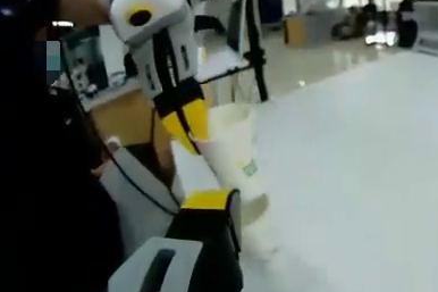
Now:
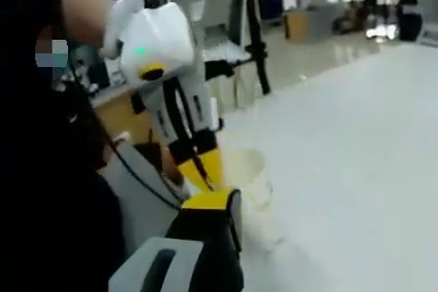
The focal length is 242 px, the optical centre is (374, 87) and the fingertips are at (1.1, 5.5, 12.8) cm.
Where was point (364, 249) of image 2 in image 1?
[361, 257]
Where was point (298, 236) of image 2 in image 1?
[296, 243]
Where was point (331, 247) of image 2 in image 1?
[328, 255]
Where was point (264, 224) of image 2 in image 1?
[261, 234]
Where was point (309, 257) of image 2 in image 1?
[307, 263]
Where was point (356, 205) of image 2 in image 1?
[354, 213]
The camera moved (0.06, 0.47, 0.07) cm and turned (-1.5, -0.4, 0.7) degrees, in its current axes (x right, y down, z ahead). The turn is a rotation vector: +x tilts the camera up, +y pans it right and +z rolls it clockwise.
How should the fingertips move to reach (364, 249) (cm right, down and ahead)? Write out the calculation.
Same point in image 1: (361, 257)
Lens distortion: too large to triangulate
Estimated depth ~ 26.4 cm
Right of the camera ~ -1.2 cm
Down from the camera ~ 21.1 cm
From the fingertips = (right, down, depth) - fingertips = (-1.2, 21.1, 26.4) - (1.1, 5.5, 12.8) = (-2.3, 15.6, 13.6) cm
Would closing now pinch that exact spot? no
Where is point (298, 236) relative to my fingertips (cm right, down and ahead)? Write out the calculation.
Same point in image 1: (296, 243)
Lens distortion: too large to triangulate
Estimated depth ~ 28.0 cm
Right of the camera ~ -10.6 cm
Down from the camera ~ 20.9 cm
From the fingertips = (right, down, depth) - fingertips = (-10.6, 20.9, 28.0) - (1.1, 5.5, 12.8) = (-11.7, 15.4, 15.2) cm
Would closing now pinch that exact spot? no
